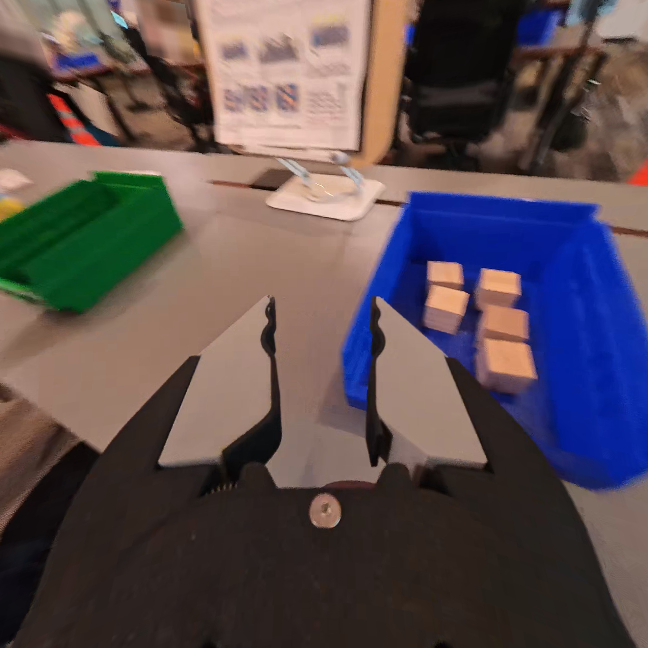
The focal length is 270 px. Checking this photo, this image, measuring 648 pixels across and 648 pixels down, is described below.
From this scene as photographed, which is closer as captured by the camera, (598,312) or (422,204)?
(598,312)

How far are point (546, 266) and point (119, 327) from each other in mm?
627

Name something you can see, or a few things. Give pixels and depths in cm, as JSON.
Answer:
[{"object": "blue bin", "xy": [582, 350], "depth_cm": 25.9}]

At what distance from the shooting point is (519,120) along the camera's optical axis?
2700 mm

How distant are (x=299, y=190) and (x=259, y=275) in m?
0.289

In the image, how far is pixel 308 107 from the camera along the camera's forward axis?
0.415m

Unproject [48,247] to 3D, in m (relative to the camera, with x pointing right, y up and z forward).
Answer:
(-0.540, 0.150, 0.533)

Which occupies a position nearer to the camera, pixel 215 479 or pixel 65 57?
pixel 215 479

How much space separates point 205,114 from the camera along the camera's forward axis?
246.9cm

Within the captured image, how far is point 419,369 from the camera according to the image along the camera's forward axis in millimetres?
87

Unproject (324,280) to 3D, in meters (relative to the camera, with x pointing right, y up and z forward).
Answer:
(0.001, 0.069, 0.435)

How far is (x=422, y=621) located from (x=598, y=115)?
414.3 cm

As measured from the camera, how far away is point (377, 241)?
483 millimetres

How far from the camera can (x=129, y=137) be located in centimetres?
374.0

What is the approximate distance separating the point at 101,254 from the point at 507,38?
6.355ft

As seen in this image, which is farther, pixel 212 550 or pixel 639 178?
pixel 639 178

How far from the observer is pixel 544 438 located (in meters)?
0.257

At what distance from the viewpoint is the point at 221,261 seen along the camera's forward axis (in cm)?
50.0
